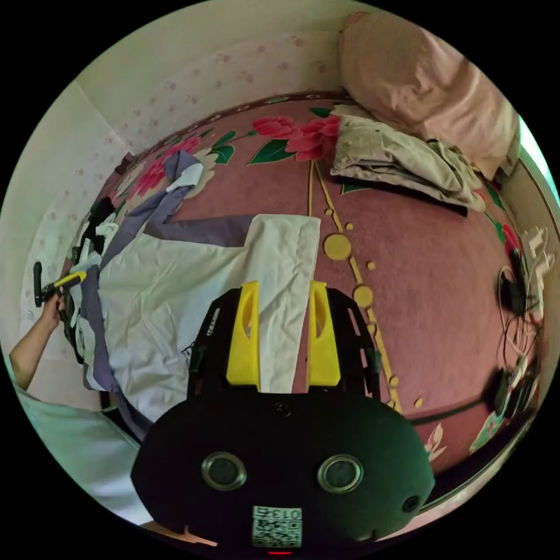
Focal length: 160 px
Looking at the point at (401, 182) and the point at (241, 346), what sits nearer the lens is the point at (241, 346).
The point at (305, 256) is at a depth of 25.0 cm.
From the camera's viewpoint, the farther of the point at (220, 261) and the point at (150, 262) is the point at (150, 262).
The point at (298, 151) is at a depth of 38.7 cm.
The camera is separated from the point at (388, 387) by 17.9 cm.
